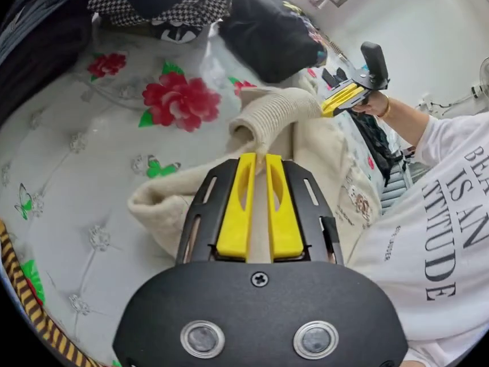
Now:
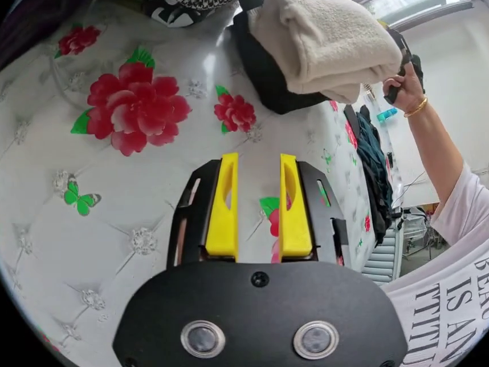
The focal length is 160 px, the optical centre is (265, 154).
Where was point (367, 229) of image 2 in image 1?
[372, 168]
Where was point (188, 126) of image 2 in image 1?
[223, 107]
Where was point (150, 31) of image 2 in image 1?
[165, 49]
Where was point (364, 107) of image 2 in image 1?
[339, 69]
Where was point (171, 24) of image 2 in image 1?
[179, 41]
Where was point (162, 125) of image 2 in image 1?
[206, 109]
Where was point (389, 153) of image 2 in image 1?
hidden
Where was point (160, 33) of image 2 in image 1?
[173, 49]
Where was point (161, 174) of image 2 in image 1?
[218, 139]
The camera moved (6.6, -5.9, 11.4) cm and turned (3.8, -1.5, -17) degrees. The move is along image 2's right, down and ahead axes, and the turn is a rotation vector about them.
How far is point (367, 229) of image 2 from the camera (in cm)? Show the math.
Match in image 1: (372, 168)
Lens distortion: too large to triangulate
Depth ~ 60.6 cm
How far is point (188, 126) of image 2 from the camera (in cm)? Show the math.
Match in image 1: (223, 107)
Lens distortion: too large to triangulate
Depth ~ 22.4 cm
